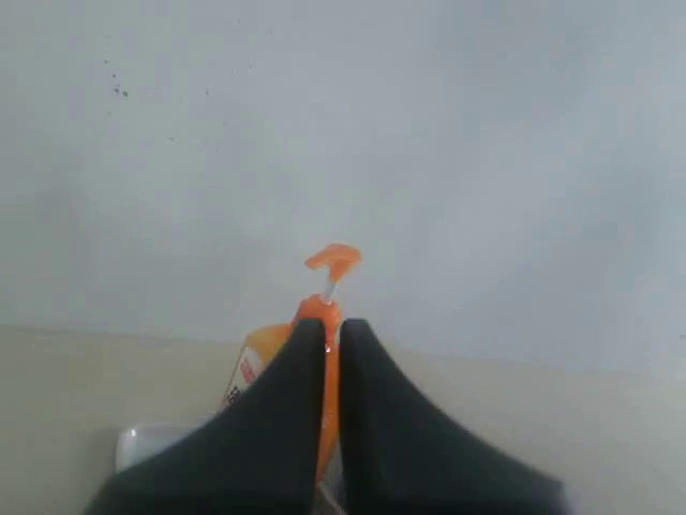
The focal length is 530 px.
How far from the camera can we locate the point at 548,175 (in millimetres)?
873

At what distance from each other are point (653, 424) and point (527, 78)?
0.67 m

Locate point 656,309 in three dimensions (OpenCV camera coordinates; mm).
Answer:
(639, 153, 1078)

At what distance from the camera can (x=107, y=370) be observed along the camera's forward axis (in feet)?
2.26

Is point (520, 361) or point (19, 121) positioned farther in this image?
point (520, 361)

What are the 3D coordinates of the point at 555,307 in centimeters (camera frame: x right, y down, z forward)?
(40.4, 13.8, 99.6)

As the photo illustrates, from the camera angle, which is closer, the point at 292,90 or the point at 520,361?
the point at 292,90

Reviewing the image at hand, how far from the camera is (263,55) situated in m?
0.68

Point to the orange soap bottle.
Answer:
(259, 364)

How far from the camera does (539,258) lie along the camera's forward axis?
93.8cm

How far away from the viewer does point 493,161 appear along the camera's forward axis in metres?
0.83

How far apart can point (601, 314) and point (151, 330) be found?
32.64 inches

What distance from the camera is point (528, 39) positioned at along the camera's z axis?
76.4cm

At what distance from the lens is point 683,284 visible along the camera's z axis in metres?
1.07

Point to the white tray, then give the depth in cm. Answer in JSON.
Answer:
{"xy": [145, 442], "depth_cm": 58.5}

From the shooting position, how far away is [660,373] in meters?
1.17

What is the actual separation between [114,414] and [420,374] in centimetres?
49.2

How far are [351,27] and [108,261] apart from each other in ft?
1.48
